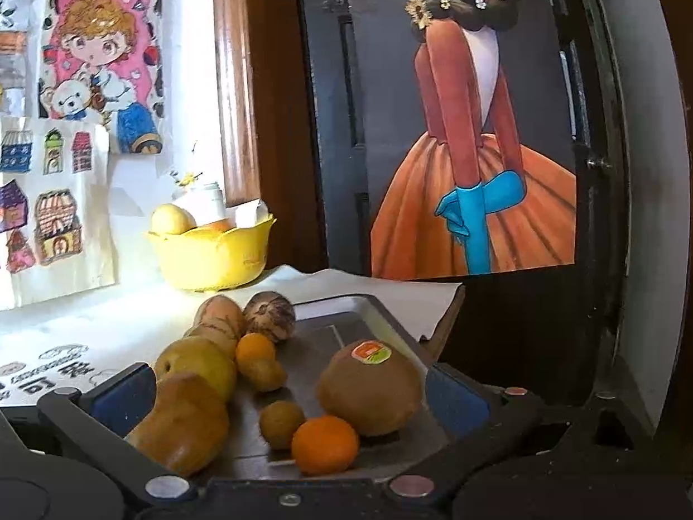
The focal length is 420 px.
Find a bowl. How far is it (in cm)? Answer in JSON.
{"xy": [197, 260], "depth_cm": 59.1}
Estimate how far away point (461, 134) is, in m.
0.893
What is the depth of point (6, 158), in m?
0.450
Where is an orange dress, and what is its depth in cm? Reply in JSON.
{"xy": [414, 245], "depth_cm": 94.2}
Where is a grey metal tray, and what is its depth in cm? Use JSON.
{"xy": [327, 325], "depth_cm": 42.0}
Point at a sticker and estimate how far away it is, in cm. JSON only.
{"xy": [370, 353], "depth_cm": 22.4}
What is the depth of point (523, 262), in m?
0.953
